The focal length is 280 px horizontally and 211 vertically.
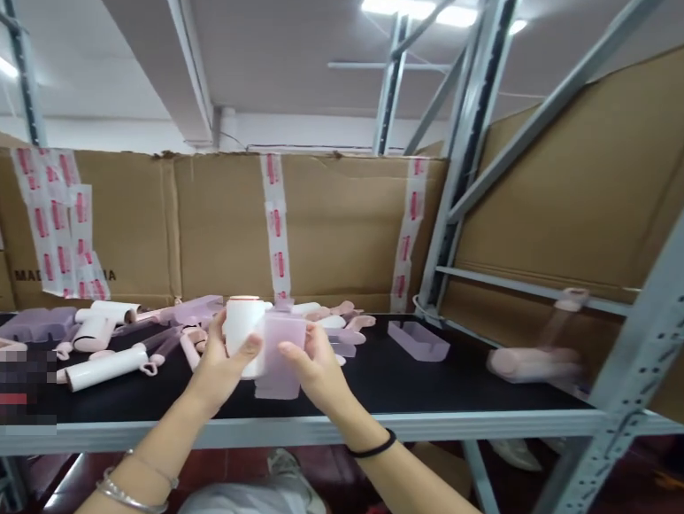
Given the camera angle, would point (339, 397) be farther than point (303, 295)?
No

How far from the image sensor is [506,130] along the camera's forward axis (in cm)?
69.0

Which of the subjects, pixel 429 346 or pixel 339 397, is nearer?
pixel 339 397

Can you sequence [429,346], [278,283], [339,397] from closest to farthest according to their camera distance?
[339,397] → [429,346] → [278,283]

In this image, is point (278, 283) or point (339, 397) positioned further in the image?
point (278, 283)

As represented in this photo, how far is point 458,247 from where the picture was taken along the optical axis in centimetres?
78.2

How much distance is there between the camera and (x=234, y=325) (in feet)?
0.888

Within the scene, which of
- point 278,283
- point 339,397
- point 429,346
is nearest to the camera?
point 339,397

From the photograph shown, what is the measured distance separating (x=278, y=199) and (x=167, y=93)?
5.813ft

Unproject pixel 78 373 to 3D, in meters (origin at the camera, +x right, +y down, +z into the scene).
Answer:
(-0.325, 0.196, 0.261)

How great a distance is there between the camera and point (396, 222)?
0.750 meters

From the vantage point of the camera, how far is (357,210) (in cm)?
69.8

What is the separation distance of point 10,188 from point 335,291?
78.4 cm

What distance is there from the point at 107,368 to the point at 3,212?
0.523m

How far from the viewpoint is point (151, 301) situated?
55.6 centimetres

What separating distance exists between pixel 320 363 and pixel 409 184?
597mm

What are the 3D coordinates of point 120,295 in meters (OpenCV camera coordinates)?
(-0.503, 0.116, 0.528)

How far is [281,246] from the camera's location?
65.3 cm

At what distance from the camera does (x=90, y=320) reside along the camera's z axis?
0.416 m

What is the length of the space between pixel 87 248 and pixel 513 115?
3.037ft

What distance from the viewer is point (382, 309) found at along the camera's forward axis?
80.3cm

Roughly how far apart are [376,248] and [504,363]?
370 mm

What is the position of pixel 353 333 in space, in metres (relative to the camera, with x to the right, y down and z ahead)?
(0.018, 0.181, 0.519)
